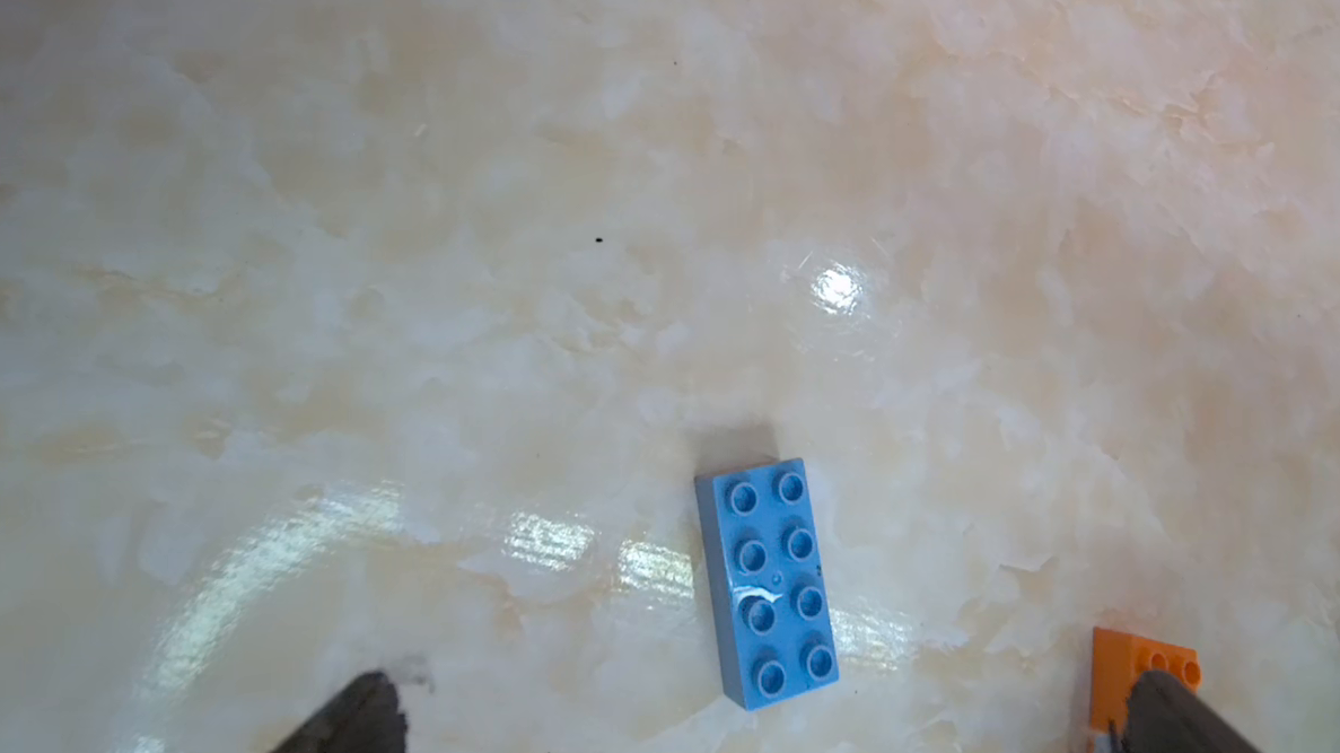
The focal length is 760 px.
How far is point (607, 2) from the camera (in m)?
0.28
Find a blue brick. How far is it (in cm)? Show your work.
Location: (769, 580)
Opposite edges: (712, 597), (823, 577)
Span in the image = √((823 − 712)² + (597 − 577)²) = 113 px
Real span ≈ 3.5 cm
Distance from the camera = focal length × real span / span in the image = 760 × 3.5 / 113 = 23.5 cm
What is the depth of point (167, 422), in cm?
20.0
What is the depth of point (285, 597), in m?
0.20
